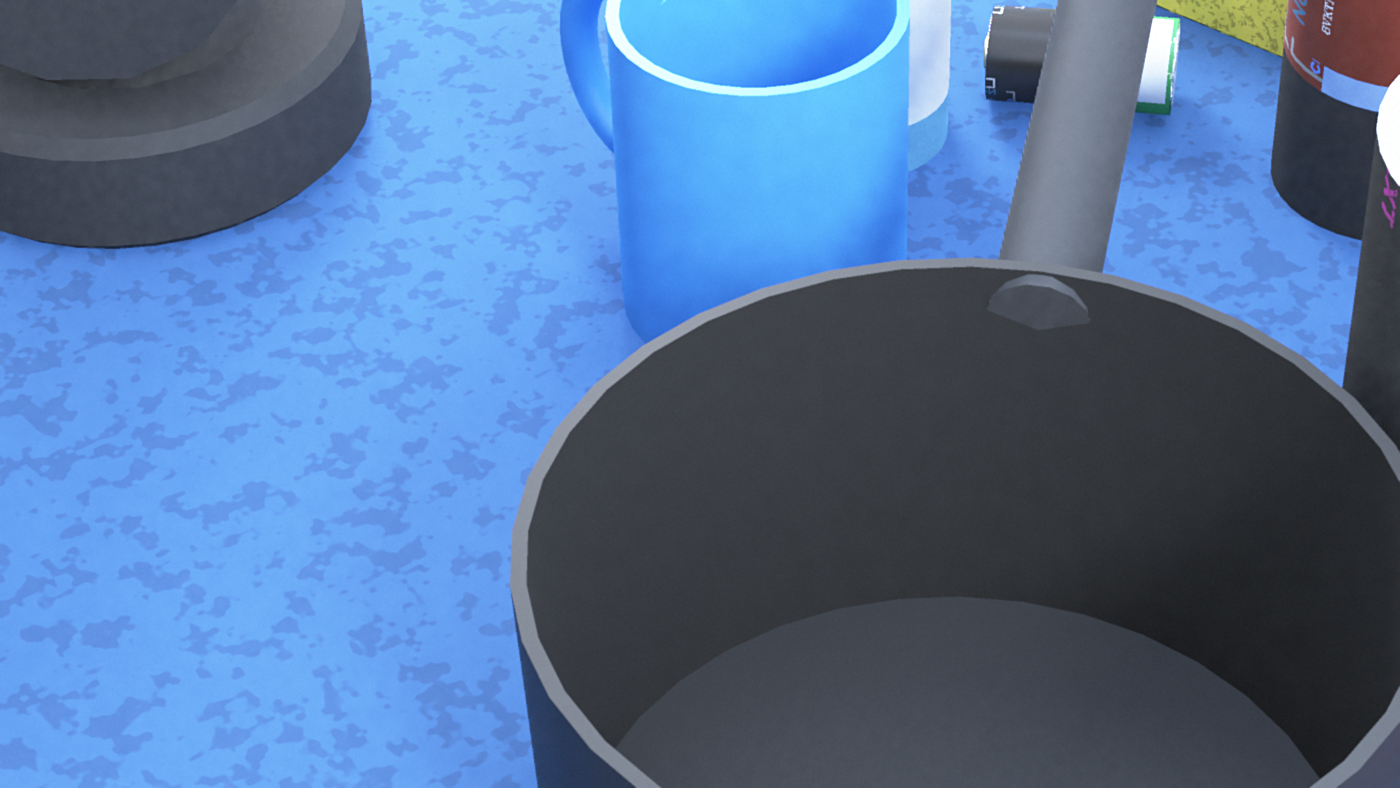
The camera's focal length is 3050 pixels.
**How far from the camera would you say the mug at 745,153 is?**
~70.2 centimetres

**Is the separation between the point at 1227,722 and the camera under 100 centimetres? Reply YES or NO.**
YES

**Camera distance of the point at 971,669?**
~66.3 centimetres

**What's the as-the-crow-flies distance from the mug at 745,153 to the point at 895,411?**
~8.6 centimetres

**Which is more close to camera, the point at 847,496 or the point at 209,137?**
The point at 847,496

